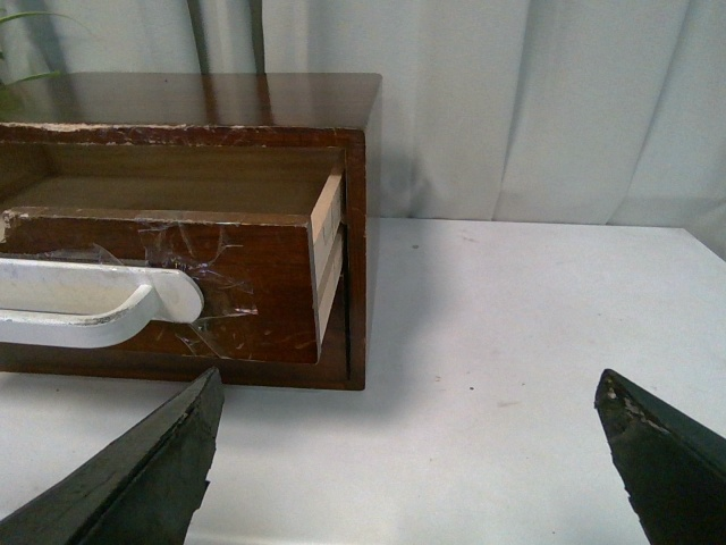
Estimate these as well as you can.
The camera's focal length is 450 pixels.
| depth to the spot at 537,248 | 59.0 cm |
| depth to the spot at 38,518 | 6.2 cm |
| depth to the spot at 140,298 | 20.0 cm |
| depth to the spot at 48,520 | 6.2 cm |
